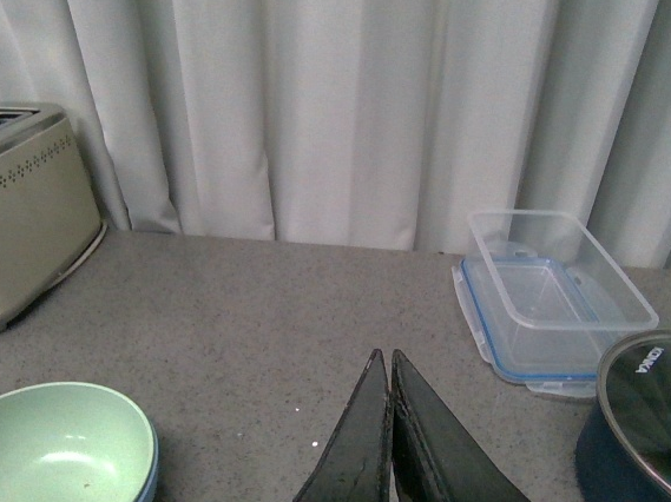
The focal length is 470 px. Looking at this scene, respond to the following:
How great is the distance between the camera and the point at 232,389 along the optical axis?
432 millimetres

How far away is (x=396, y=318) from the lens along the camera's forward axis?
0.52 meters

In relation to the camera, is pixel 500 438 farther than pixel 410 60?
No

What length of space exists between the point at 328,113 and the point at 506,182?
0.23 m

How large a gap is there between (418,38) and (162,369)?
0.43 m

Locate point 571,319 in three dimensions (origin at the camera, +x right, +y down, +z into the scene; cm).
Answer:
(25.9, 7.6, 51.1)

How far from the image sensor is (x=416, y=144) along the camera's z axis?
1.845 ft

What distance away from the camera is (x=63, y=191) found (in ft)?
1.89

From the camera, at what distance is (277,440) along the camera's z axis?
0.38 meters

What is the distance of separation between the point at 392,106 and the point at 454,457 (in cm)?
51.2

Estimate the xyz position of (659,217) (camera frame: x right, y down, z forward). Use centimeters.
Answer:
(40.6, -4.2, 58.2)

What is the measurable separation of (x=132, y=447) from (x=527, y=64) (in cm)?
52.0

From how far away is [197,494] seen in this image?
0.34 metres

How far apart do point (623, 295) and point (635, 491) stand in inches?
9.07

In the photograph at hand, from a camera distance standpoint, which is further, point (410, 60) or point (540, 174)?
point (540, 174)

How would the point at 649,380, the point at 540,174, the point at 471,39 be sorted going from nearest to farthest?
the point at 649,380
the point at 471,39
the point at 540,174

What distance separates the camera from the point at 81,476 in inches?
13.39

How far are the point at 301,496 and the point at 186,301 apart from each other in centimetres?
51.7

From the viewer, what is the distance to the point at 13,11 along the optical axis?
1.753 feet

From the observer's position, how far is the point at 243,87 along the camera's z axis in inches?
21.33

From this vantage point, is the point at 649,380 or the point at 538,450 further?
the point at 538,450

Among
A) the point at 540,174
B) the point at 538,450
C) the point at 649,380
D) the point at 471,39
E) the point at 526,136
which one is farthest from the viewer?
the point at 540,174

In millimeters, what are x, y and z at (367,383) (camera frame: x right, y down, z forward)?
(6, 25, 87)
